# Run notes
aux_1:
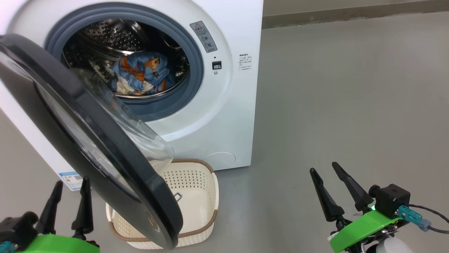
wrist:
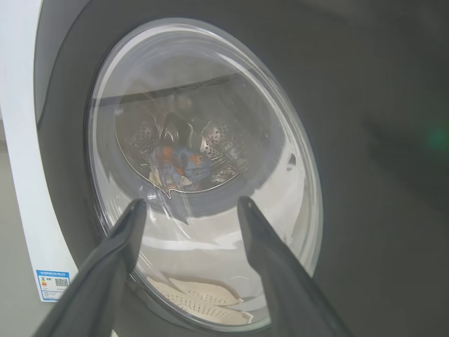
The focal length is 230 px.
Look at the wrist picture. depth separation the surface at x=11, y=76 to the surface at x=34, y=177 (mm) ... 74
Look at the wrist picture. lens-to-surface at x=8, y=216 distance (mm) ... 651
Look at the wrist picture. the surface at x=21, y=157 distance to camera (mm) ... 310
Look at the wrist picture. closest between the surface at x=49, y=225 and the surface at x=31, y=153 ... surface at x=31, y=153
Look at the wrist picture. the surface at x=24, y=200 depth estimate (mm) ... 340
